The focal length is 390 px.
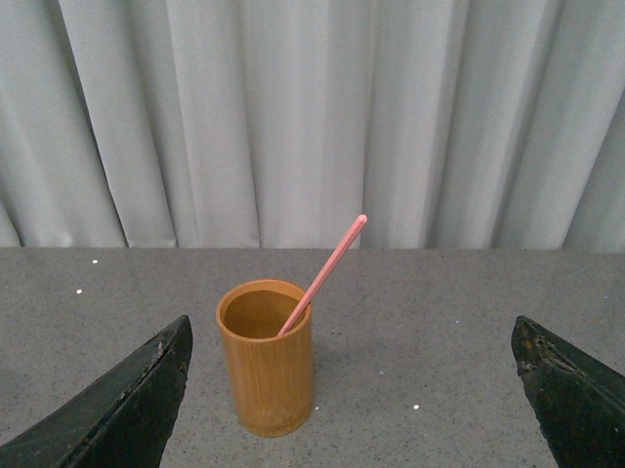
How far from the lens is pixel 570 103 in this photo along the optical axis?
1.819ft

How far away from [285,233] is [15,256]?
17.23 inches

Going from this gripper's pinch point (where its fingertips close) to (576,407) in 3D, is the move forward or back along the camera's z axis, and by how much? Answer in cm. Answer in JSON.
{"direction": "back", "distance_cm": 2.3}

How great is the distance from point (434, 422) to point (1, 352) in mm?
494

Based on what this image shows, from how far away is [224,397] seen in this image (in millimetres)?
403

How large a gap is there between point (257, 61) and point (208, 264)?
30.5 cm

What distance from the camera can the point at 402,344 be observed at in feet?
1.529

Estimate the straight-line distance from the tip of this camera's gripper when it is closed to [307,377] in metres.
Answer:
0.276

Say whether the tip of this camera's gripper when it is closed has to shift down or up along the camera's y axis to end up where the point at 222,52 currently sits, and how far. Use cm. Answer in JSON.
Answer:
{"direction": "up", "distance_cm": 26.1}

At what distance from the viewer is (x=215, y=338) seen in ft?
1.554

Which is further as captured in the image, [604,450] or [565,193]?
[565,193]

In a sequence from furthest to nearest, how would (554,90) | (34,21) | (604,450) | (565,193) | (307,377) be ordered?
(565,193)
(554,90)
(34,21)
(307,377)
(604,450)

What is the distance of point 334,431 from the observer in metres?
0.370

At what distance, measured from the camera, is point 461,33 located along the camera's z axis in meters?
0.510

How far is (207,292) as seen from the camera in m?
0.550

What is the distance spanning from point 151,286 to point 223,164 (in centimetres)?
20.5

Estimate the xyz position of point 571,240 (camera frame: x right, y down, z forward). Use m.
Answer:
(0.456, 0.003, 0.679)

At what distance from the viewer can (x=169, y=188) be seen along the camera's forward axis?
2.020 feet

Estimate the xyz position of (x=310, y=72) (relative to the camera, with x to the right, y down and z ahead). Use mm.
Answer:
(-4, -220, 513)

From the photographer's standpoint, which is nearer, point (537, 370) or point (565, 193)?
point (537, 370)

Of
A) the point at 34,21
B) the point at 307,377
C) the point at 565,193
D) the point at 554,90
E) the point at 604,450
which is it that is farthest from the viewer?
the point at 565,193

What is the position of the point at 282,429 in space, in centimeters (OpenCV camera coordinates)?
(-2.8, 17.8, 36.1)

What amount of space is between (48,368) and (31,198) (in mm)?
320

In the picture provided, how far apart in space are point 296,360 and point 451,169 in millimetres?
442

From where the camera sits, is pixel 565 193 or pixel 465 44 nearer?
pixel 465 44

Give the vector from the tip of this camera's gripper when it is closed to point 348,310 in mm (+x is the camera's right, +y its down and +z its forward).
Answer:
(39, 73, 418)

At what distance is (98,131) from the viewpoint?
532 millimetres
